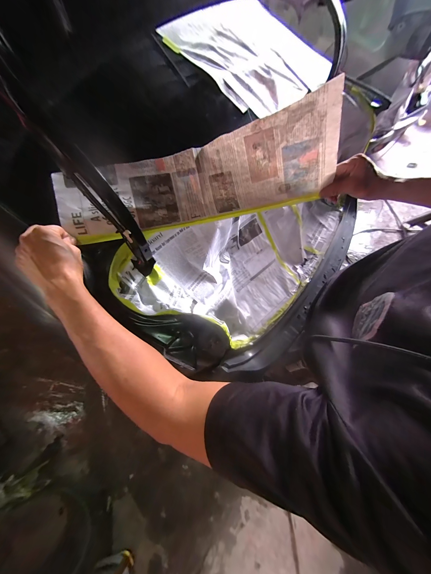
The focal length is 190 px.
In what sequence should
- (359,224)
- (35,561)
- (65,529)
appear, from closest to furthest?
(35,561), (65,529), (359,224)

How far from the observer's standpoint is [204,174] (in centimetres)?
42.4

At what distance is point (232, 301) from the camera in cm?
59.1

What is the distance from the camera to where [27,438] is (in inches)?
46.14

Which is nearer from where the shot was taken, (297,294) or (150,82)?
(150,82)

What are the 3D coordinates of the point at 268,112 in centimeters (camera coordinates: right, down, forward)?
(15.2, -49.9, 54.3)

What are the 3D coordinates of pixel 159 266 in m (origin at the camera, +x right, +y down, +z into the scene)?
(-0.143, -0.053, 0.482)

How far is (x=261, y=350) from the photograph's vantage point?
668 mm

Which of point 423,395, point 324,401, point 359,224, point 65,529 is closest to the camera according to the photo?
point 423,395

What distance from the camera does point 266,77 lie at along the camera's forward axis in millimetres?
580

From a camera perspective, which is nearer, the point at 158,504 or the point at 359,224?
the point at 158,504

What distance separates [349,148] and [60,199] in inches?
40.76

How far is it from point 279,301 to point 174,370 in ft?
1.82

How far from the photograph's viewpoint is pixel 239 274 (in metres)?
0.71

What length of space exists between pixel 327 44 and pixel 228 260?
5.903 feet

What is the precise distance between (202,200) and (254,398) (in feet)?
1.30

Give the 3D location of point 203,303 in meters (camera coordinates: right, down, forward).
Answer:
(-0.034, 0.045, 0.535)

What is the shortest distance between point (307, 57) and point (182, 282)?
0.97m

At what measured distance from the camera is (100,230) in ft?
1.26

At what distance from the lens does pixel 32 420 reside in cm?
115.2

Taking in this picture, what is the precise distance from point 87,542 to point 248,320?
4.147 ft

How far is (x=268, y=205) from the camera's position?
427 mm

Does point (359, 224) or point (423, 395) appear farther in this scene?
point (359, 224)
